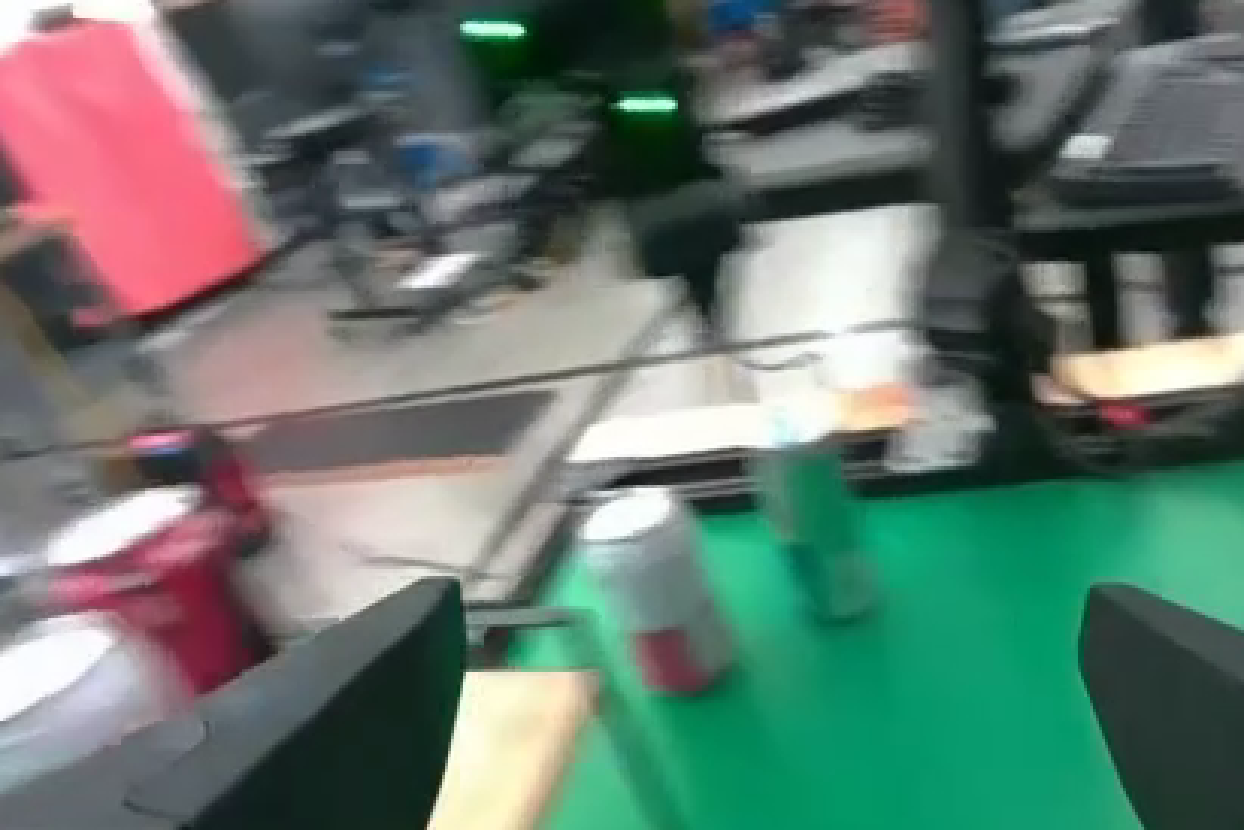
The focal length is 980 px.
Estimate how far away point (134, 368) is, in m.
4.265
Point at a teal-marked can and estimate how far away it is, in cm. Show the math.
Location: (809, 507)
Opposite edges: (787, 403), (833, 620)
Apparent size = √((833 − 787)² + (620 − 403)²) = 222 px
Actual size ≈ 14.0 cm
Depth = focal length × actual size / apparent size = 980 × 14.0 / 222 = 61.8 cm
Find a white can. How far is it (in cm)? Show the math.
Location: (640, 531)
Opposite edges: (618, 498), (710, 683)
Apparent size = √((710 − 618)² + (683 − 498)²) = 207 px
Actual size ≈ 12.7 cm
Depth = focal length × actual size / apparent size = 980 × 12.7 / 207 = 60.1 cm
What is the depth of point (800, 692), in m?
0.580
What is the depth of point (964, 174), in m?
0.616
